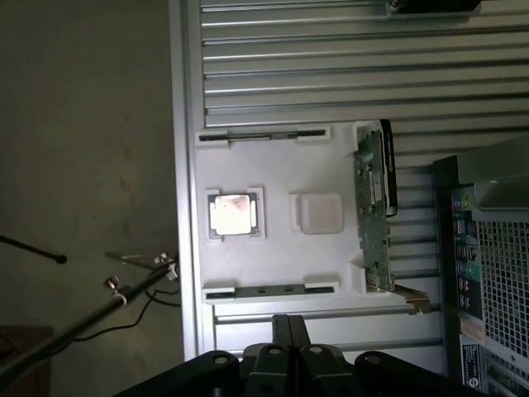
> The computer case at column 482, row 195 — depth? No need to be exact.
About 306mm
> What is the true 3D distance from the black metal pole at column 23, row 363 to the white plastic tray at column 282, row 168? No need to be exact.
About 324mm
